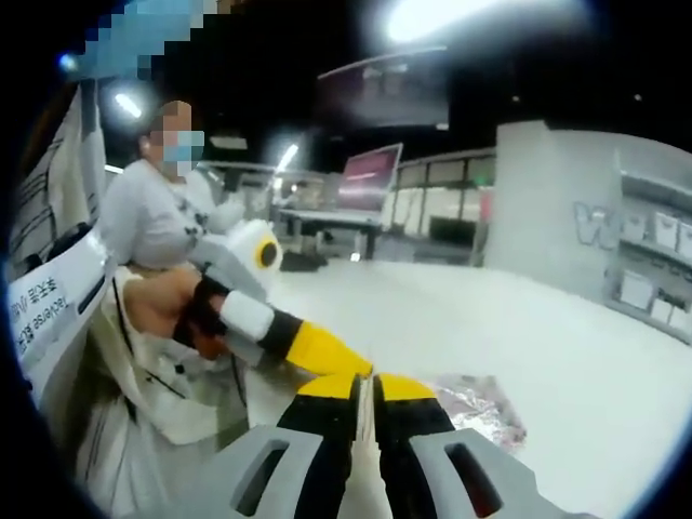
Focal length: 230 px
The point at column 442, row 193 appears at a camera distance of 3.86 metres.
The range from the camera to the point at column 544, row 357 is 0.22 metres.
The point at column 410, row 401 appears at a camera distance of 0.08 metres.
Depth comparison of the point at column 454, row 167 and the point at column 541, row 264: the farther is the point at column 454, row 167.
